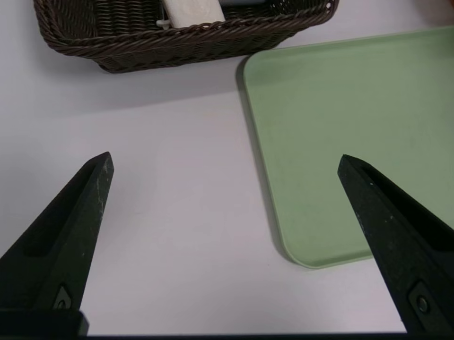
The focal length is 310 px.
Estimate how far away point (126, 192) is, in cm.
34.8
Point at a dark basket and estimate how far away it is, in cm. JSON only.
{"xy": [109, 21], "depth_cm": 39.4}
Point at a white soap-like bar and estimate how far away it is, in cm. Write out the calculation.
Position in the image: (196, 14)
Opposite edges: (167, 13), (222, 13)
Size in the image = 222 - 167 = 55 px
True size ~ 6.5 cm
Distance from the camera = focal length * true size / size in the image = 310 * 6.5 / 55 = 36.6 cm
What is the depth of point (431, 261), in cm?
7.3
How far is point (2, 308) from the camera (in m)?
0.061
